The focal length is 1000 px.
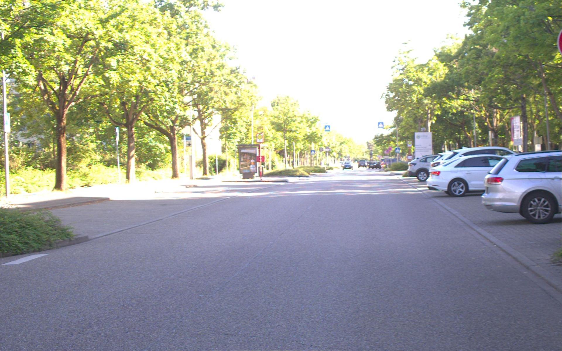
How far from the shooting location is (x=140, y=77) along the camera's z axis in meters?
42.3

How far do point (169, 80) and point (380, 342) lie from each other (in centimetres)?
3689

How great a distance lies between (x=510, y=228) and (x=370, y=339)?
12.0 meters

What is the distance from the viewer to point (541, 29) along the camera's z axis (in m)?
30.4

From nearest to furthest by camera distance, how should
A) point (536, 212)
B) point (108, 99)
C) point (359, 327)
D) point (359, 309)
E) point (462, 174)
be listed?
1. point (359, 327)
2. point (359, 309)
3. point (536, 212)
4. point (462, 174)
5. point (108, 99)

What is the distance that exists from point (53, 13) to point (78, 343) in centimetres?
2213

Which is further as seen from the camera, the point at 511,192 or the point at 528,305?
the point at 511,192

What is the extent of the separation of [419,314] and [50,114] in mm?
38050

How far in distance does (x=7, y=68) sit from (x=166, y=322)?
22115 mm

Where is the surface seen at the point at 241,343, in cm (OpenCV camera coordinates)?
(-31, 143, 841)

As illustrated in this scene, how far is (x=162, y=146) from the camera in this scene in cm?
7316

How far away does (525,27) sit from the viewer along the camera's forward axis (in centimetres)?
3432

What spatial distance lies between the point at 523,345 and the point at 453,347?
0.58 m

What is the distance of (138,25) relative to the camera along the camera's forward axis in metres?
38.1

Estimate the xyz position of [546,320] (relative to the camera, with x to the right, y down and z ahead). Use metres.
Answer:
(2.48, 1.37, 9.29)

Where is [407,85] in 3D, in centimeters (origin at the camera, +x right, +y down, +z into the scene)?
(957, -642, 7492)

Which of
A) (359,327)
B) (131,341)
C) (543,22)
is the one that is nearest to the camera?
(131,341)

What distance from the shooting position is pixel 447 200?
104 ft

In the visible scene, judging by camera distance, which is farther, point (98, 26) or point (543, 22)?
point (98, 26)

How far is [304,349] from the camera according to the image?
8.01 meters

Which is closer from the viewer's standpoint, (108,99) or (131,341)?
(131,341)

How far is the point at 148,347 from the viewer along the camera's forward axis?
820 cm

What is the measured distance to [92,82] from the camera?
39928 millimetres
